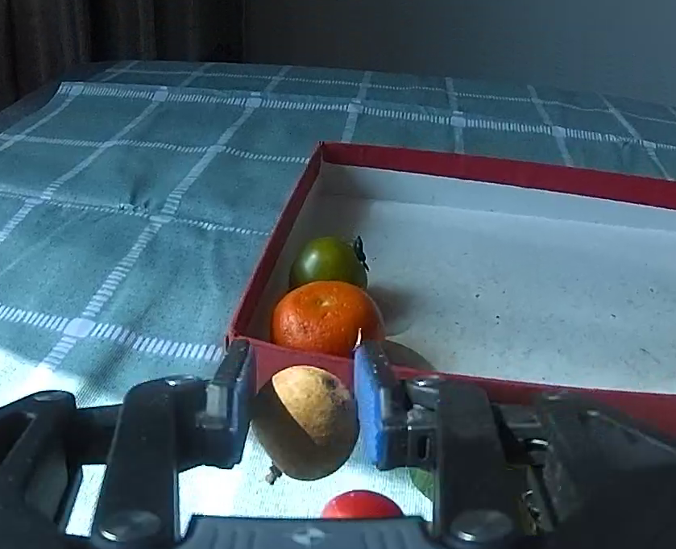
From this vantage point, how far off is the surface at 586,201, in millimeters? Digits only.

355

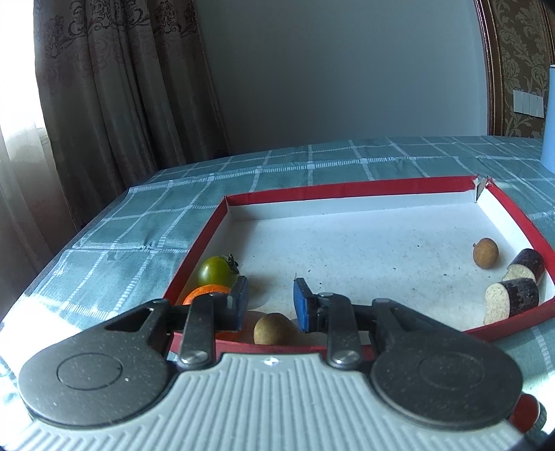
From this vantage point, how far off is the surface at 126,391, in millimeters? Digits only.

45

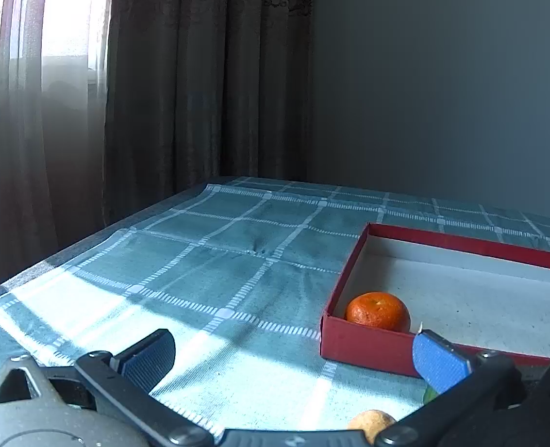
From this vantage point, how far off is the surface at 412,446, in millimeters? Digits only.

54

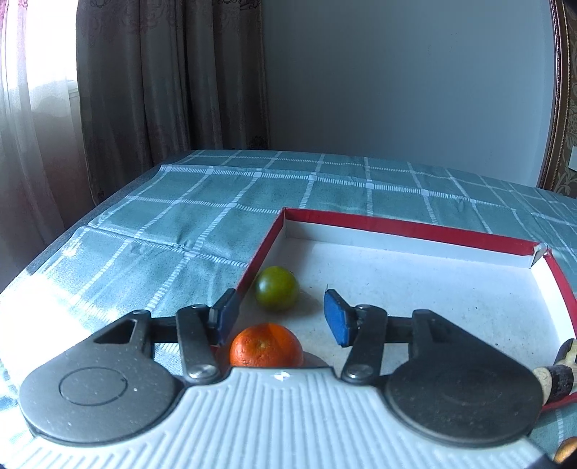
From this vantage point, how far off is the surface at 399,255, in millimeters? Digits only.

253

